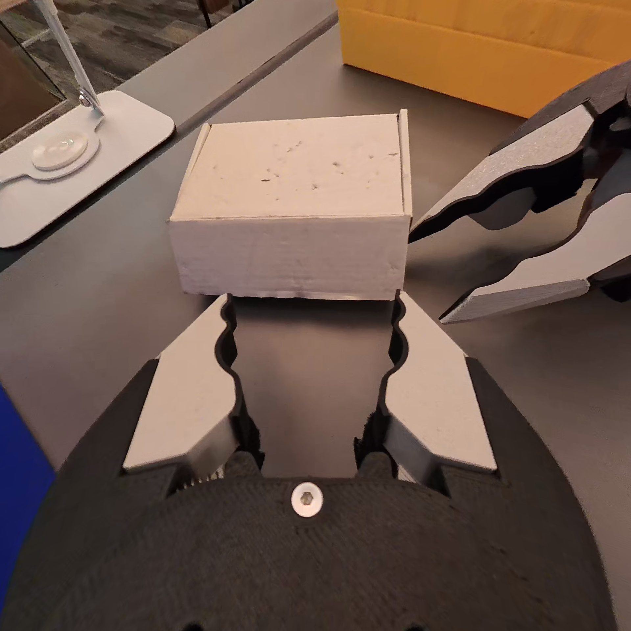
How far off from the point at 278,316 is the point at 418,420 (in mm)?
143

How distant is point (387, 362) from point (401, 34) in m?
0.323

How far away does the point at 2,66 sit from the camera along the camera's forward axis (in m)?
1.557

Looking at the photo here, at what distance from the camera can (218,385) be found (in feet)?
0.258

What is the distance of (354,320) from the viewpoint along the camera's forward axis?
19.1 cm

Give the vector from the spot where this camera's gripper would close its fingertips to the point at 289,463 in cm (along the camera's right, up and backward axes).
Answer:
(-1.5, -10.3, -0.5)

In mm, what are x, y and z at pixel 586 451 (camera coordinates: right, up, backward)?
(148, -74, -144)

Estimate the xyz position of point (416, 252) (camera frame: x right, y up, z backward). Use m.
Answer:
(0.079, 0.050, -0.208)

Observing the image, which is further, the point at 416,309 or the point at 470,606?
the point at 416,309

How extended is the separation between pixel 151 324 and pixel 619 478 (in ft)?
1.002

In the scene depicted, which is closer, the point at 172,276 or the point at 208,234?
the point at 208,234

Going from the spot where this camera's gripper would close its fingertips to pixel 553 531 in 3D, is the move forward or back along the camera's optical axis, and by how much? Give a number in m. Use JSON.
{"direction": "back", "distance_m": 0.104}

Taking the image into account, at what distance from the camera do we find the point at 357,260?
0.161m

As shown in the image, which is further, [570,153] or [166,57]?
[166,57]

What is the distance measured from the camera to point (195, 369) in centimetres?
8.5

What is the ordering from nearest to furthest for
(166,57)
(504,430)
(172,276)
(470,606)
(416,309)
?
(470,606), (504,430), (416,309), (172,276), (166,57)

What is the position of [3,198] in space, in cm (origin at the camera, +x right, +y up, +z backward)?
(-33.5, 12.5, -28.5)

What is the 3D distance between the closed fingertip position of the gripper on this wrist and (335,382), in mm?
64

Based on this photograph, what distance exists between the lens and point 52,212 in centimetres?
26.7

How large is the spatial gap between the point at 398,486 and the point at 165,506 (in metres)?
0.044

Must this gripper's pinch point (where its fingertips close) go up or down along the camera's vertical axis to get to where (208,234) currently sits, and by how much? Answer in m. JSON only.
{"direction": "up", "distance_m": 0.037}

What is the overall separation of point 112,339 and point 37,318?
7.8 cm

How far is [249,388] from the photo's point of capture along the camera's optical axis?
7.03 inches

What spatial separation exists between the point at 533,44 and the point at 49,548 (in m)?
0.375

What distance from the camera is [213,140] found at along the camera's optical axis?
201mm

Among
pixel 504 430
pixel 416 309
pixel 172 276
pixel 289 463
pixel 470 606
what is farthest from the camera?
pixel 172 276

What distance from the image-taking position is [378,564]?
1.67 inches
